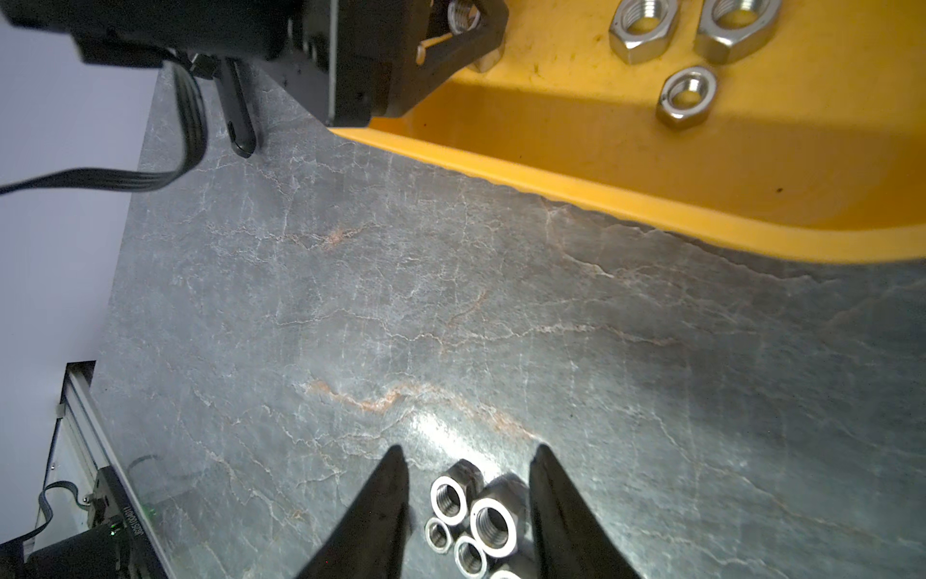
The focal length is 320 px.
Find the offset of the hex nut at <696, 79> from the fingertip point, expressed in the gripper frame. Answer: 8.8 cm to the right / 9.7 cm up / 8.3 cm forward
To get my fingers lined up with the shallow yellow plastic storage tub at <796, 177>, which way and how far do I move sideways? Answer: 11.6 cm to the right
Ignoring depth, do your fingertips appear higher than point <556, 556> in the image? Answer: yes
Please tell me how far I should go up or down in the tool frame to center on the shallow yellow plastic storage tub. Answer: 6.8 cm up
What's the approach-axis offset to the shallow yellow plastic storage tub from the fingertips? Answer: approx. 5.6 cm
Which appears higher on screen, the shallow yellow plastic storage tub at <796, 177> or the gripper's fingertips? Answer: the shallow yellow plastic storage tub at <796, 177>
